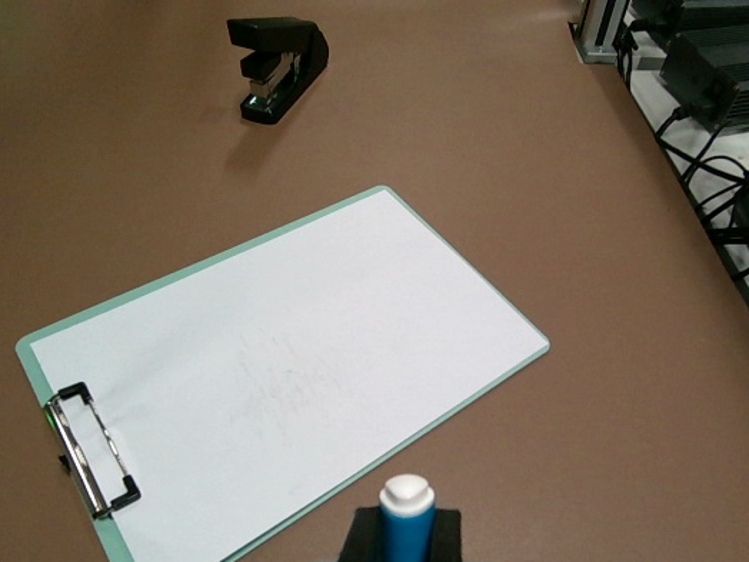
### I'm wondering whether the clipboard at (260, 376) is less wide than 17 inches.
yes

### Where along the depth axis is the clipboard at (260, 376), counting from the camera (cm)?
37.7 centimeters

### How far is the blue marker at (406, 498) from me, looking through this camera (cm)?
14.5 centimeters

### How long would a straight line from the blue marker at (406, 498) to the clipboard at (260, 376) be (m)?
0.259 meters

